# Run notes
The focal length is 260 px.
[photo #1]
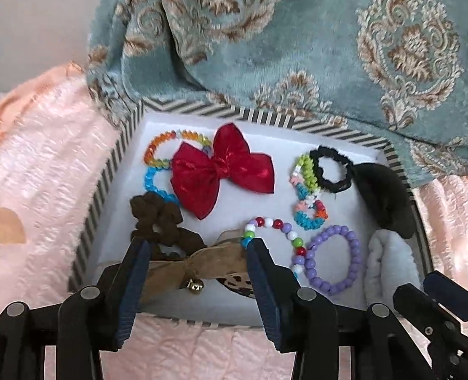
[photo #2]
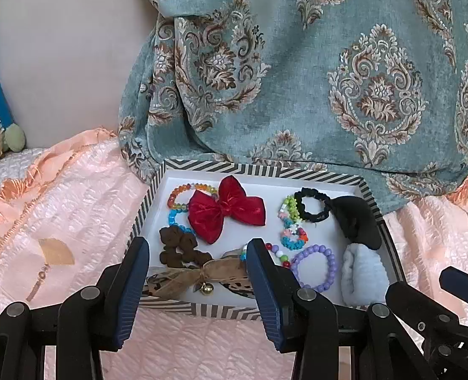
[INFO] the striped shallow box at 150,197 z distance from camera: 33 cm
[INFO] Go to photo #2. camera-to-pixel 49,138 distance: 53 cm
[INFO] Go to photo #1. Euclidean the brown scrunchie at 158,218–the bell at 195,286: 6 cm
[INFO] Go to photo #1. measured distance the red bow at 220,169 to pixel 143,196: 8 cm
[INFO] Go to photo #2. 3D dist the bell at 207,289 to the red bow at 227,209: 11 cm
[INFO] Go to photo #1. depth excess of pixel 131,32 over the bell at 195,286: 7 cm
